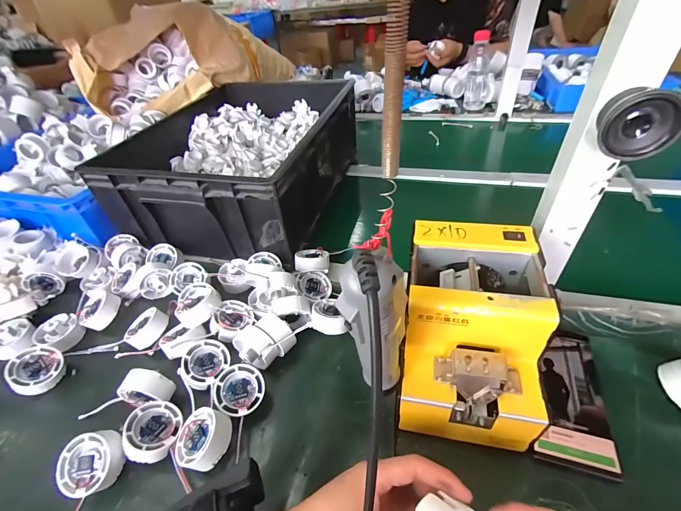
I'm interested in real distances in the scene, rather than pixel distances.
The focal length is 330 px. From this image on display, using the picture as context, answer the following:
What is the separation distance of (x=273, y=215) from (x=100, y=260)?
323mm

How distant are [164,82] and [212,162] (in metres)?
0.389

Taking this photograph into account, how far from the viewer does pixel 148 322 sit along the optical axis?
44.1 cm

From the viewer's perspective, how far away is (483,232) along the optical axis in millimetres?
351

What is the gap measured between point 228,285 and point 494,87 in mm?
952

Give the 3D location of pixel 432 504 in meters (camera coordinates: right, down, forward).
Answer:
(0.066, 0.179, 0.240)

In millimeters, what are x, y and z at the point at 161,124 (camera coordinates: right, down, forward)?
(-369, -270, 686)

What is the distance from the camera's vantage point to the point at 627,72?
263 millimetres

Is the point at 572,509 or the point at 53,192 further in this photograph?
the point at 53,192

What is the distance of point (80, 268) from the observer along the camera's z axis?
0.543m

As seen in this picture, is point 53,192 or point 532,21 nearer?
point 53,192

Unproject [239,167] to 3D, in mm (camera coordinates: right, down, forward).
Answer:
(-204, -179, 677)

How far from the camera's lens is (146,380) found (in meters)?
0.373

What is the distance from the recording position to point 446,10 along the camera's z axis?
1.303 meters

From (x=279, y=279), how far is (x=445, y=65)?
115.1cm

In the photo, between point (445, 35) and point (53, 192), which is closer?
point (53, 192)

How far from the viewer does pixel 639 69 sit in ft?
0.853

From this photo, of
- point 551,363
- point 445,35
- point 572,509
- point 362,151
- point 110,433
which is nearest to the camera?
point 572,509

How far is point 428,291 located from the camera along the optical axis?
11.73 inches

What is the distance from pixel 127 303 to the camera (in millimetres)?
519

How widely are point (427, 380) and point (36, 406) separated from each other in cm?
47.0

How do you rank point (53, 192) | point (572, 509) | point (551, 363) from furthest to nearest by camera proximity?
point (53, 192)
point (551, 363)
point (572, 509)

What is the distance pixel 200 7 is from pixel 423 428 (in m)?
0.965
